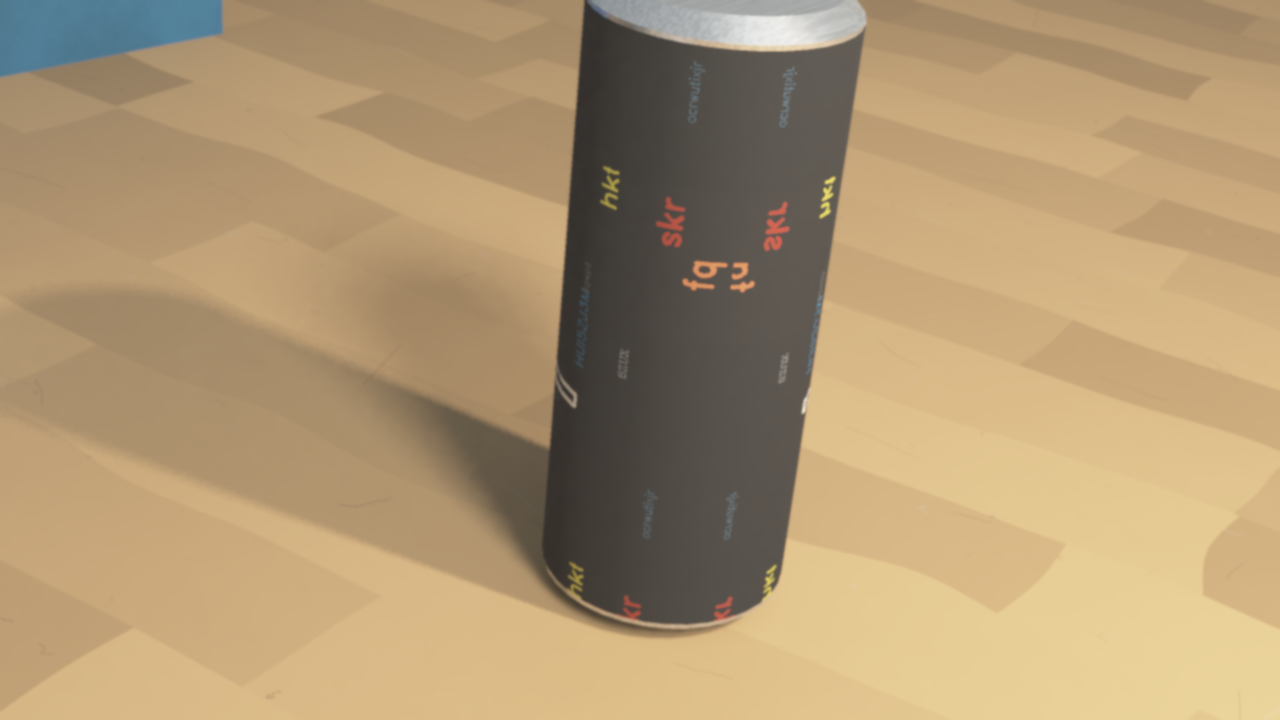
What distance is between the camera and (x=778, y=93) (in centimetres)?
31.5

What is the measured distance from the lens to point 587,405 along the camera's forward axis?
353 millimetres

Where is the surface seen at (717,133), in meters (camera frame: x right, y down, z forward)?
(0.014, -0.041, 0.317)

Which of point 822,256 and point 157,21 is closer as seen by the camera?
point 822,256

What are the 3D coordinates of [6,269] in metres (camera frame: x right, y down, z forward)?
(-0.177, -0.025, 0.495)

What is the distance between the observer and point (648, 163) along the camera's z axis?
1.060ft

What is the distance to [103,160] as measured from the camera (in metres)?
0.570

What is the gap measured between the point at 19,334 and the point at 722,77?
23.6 centimetres

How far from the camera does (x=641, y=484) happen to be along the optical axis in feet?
1.157

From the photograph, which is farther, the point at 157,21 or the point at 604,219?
the point at 157,21

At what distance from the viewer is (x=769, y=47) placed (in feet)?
1.019

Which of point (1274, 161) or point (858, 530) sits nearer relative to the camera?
point (858, 530)

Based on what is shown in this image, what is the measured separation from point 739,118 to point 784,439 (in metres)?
0.074

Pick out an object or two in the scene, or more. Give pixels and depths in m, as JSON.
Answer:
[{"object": "can", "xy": [693, 298], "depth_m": 0.332}]

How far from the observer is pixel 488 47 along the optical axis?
70.7cm

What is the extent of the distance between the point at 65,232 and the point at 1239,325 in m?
0.352

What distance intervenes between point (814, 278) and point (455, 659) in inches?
4.16

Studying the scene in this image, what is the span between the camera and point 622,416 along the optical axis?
34.8 cm
